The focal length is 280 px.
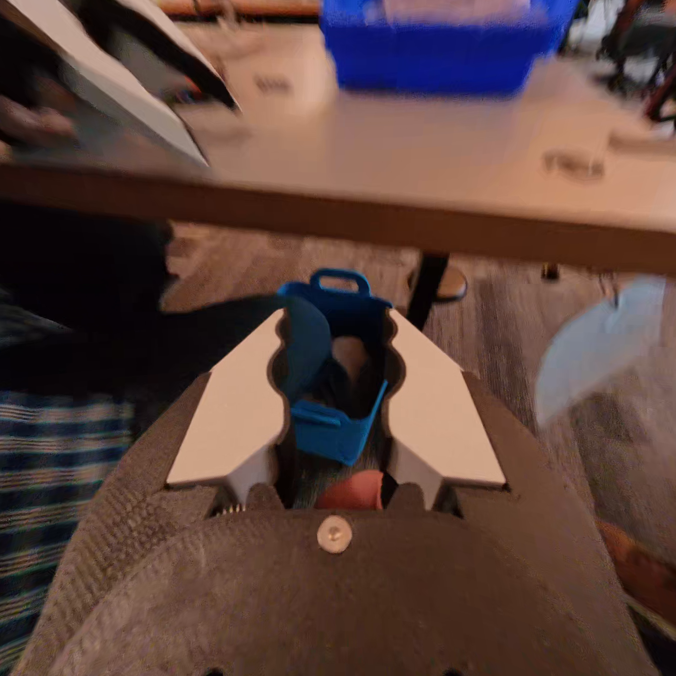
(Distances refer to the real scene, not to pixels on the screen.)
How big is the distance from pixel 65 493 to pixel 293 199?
0.735ft

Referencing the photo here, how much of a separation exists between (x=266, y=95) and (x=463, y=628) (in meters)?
0.400

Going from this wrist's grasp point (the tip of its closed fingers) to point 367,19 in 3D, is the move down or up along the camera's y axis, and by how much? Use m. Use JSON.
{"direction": "up", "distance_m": 0.271}

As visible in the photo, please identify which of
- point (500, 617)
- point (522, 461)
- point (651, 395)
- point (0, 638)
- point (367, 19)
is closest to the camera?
point (500, 617)

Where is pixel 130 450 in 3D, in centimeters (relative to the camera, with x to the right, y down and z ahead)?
(-4.9, 2.7, 6.8)

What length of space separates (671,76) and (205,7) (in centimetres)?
244.0

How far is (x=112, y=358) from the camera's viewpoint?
0.250 metres

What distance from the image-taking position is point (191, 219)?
0.639 feet

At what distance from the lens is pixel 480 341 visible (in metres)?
1.022

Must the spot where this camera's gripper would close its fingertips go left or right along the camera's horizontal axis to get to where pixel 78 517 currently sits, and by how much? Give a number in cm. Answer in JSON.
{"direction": "left", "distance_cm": 15.7}

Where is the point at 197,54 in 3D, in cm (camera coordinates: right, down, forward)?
(-9.6, -19.3, 19.3)

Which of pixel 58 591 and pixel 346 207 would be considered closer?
pixel 58 591

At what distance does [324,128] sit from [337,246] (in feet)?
3.869

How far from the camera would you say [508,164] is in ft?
0.603

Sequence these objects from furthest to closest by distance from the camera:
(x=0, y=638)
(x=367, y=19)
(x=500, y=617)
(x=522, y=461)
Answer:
(x=367, y=19)
(x=0, y=638)
(x=522, y=461)
(x=500, y=617)

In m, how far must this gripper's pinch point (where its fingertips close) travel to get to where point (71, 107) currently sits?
0.188

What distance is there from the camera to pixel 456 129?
0.228 m

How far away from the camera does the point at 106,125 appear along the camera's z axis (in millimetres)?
168

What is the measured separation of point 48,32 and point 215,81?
0.098 metres

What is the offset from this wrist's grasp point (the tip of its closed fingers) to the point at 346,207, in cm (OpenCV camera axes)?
(0.4, -6.1, 1.2)

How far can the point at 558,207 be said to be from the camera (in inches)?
5.89

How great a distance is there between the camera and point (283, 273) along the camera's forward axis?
126.0 centimetres

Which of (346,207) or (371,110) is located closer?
(346,207)

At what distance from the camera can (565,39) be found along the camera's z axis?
3.098m

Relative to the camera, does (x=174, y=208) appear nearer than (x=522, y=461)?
No

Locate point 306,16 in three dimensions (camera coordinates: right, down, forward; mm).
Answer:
(-165, -1708, 1504)

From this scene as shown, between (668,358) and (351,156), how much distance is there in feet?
4.483
